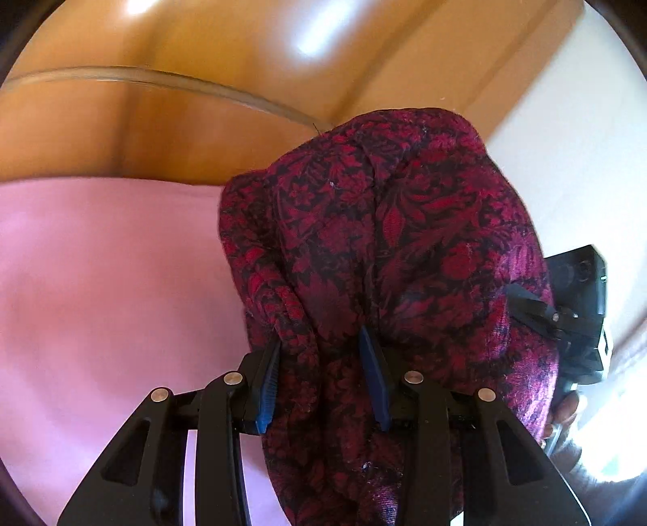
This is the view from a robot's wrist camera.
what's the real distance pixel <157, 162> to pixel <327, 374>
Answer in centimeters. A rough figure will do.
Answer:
My estimate is 39 cm.
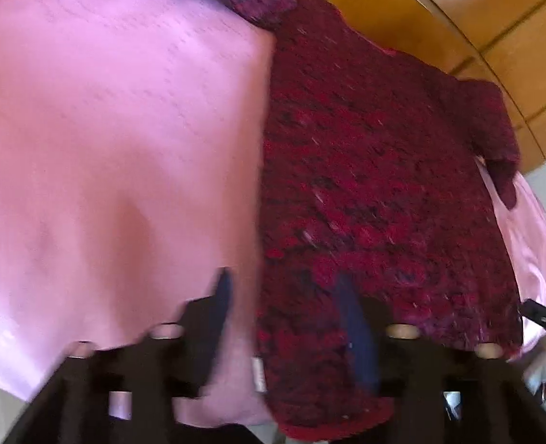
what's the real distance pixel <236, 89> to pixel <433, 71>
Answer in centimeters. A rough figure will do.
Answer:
My estimate is 39 cm.
